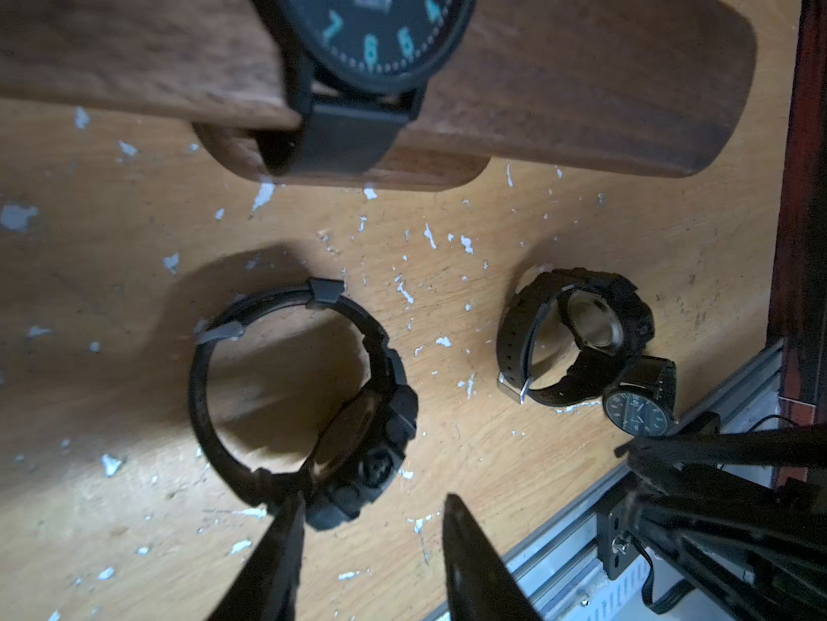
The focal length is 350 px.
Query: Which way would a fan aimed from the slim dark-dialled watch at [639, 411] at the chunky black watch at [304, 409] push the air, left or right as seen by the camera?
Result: left
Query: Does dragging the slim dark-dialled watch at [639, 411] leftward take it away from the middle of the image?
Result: no
